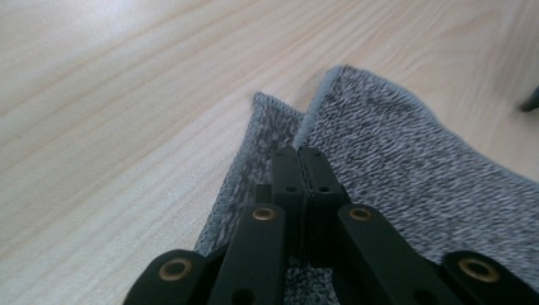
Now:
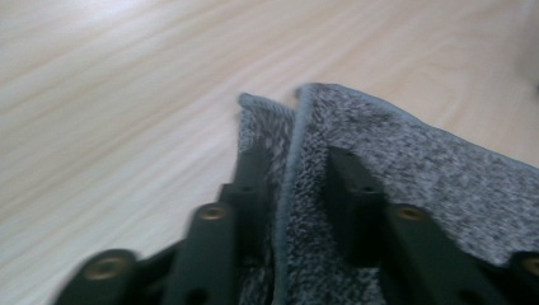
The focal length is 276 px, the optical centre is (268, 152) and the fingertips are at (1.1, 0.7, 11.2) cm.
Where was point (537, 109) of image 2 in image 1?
[516, 128]
